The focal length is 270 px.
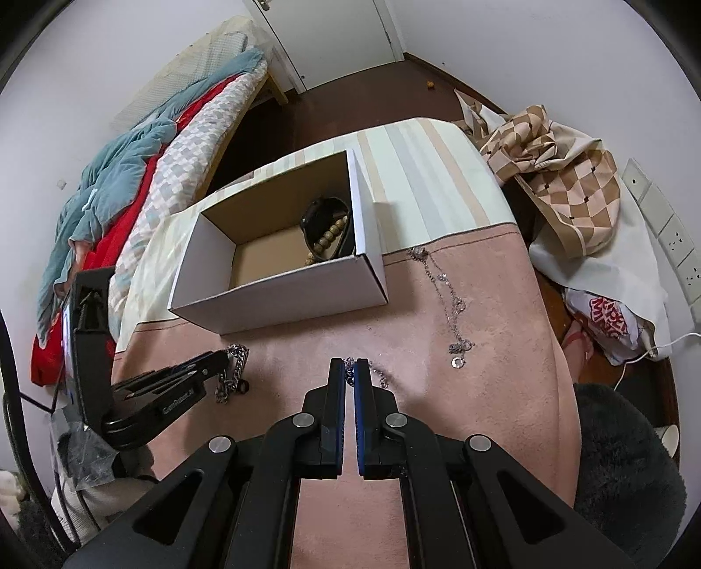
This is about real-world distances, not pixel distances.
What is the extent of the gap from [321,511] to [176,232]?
468 mm

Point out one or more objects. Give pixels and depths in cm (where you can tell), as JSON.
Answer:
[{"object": "thin silver chain", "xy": [350, 374]}, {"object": "long thin necklace", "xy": [443, 285]}, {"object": "bed", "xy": [132, 184], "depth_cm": 51.5}]

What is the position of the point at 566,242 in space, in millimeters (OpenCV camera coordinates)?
(414, -105, 383)

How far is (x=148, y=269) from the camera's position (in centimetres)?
38.5

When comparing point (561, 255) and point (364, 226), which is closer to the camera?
point (364, 226)

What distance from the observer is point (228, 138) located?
804mm

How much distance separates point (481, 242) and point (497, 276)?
0.03 metres

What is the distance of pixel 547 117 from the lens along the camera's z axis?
1.354 ft

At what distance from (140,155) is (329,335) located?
0.86 metres

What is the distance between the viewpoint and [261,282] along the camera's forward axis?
17.2 centimetres

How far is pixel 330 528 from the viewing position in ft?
0.48

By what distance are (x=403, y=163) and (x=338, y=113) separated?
4.588 ft

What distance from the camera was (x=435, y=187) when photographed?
0.806 feet

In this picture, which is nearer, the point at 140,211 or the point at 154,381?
the point at 154,381

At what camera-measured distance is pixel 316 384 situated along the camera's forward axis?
203mm

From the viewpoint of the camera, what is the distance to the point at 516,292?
0.588ft

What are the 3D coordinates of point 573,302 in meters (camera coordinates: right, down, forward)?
(0.503, 0.012, 0.450)

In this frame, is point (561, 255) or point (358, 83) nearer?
point (561, 255)
